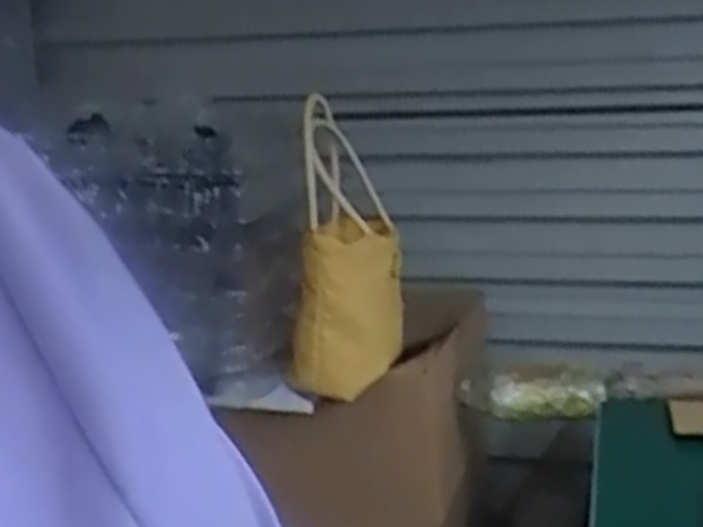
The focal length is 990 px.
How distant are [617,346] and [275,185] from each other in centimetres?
44.1

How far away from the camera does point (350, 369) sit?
0.840 metres

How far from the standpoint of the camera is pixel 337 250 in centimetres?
80.3

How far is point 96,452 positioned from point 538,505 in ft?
3.141

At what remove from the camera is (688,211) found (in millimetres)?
1091

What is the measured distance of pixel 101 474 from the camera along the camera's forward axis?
0.622ft

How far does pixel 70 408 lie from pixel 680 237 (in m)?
1.007

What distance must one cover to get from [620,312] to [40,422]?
1.023 metres

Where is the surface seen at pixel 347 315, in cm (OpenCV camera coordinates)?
(-0.3, 4.4, 83.1)

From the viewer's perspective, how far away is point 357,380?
0.842 metres

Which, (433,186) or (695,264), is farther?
(433,186)

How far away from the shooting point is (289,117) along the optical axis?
1.067 meters

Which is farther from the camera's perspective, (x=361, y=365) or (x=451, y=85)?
(x=451, y=85)

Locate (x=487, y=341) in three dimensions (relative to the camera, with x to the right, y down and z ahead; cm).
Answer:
(16.8, 9.7, 122.2)

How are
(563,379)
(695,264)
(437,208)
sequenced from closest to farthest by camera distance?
(563,379), (695,264), (437,208)

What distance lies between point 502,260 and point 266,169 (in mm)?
318

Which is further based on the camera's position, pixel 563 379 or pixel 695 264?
pixel 695 264

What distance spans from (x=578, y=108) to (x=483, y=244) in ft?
0.660

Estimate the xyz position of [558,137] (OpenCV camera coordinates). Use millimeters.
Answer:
(233, -141, 1116)

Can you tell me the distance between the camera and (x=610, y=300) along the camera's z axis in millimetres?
1140

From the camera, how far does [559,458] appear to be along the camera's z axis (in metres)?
1.083

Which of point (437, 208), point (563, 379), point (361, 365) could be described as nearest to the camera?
point (361, 365)

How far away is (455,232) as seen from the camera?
1222mm
